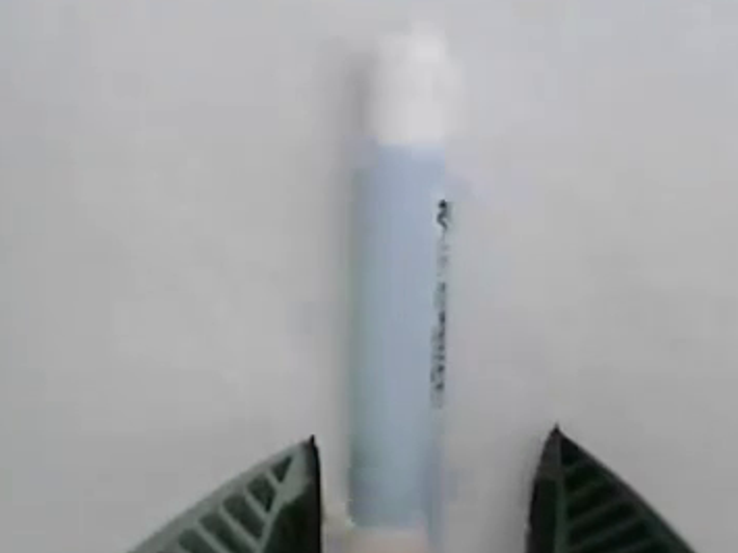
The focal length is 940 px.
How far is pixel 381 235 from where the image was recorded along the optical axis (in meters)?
0.144

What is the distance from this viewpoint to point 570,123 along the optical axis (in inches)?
5.60

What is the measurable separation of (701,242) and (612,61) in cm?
3.0

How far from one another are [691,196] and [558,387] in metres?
0.035

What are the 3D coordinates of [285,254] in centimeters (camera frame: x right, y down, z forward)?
(-1.4, -0.4, 15.3)

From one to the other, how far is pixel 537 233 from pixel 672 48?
0.108 feet

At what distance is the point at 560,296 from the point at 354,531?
0.050 meters

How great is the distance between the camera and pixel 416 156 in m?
0.142

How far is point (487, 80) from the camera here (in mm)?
144

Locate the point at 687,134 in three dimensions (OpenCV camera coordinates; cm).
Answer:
(4.7, -2.1, 13.9)

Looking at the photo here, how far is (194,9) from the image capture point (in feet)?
0.493

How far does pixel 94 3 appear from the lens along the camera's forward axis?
6.02 inches

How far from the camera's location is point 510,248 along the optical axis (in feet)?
0.478

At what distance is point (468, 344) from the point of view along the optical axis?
0.149 m
